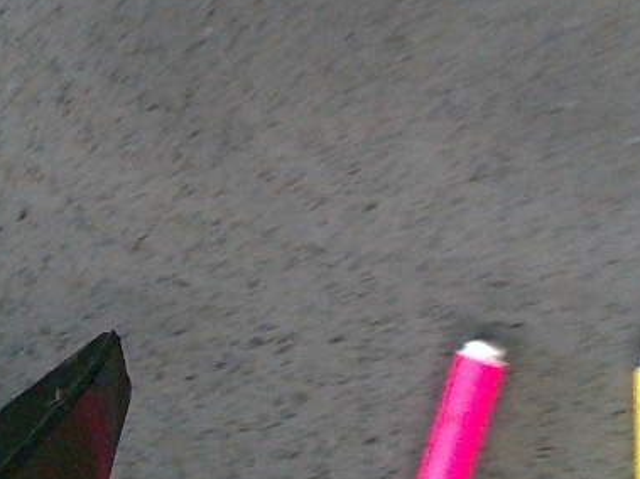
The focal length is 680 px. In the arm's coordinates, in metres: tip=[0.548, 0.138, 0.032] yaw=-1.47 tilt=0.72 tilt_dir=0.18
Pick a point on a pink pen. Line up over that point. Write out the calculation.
Pink pen: at (456, 441)
Where the gripper would land: (379, 344)
Error right in the picture ≈ 0.024 m
Error up in the picture ≈ -0.029 m
Picture right, in the arm's axes = (cos(yaw), sin(yaw)) = (cos(-1.47), sin(-1.47)) = (0.101, -0.995)
Picture up, in the arm's axes = (-sin(yaw), cos(yaw)) = (0.995, 0.101)
Move = error right × picture right + error up × picture up = 0.024 × (0.101, -0.995) + (-0.029) × (0.995, 0.101) = (-0.026, -0.027) m
New position = tip + move = (0.548, 0.138) + (-0.026, -0.027) = (0.522, 0.111) m
Length of the move = √((-0.026)² + (-0.027)²) = 0.037 m
Lined up before moving (within 0.02 m)? 0.037 ≥ 0.02, so no
